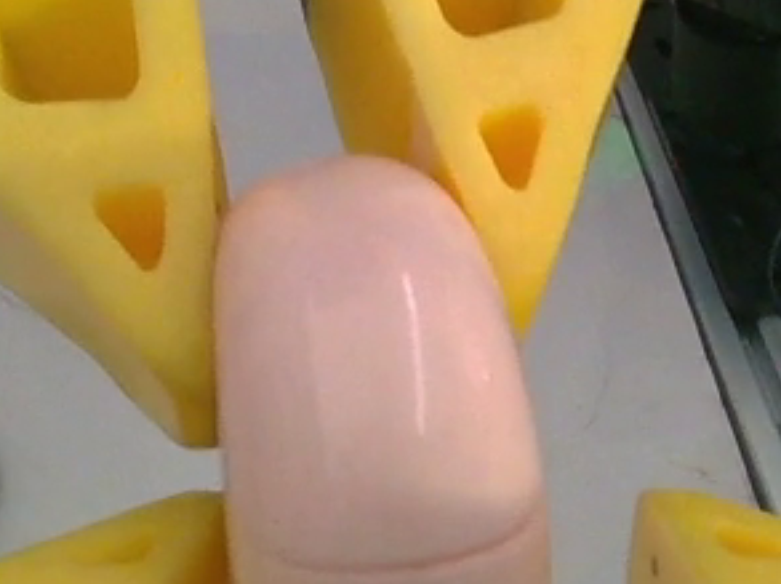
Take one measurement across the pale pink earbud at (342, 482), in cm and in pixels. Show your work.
Real size: about 2.0 cm
Endpoints: (228, 492), (539, 467)
Size in the image = sqrt((539 - 228)^2 + (492 - 467)^2) = 312 px
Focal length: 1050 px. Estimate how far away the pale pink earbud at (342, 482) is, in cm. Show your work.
Depth = focal length * real size / size in the image = 1050 * 2.0 / 312 = 6.7 cm
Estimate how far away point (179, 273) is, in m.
0.075
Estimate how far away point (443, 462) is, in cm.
6.4
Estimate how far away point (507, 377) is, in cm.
6.9
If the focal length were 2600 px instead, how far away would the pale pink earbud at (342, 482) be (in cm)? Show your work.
Depth = focal length * real size / size in the image = 2600 * 2.0 / 312 = 16.7 cm
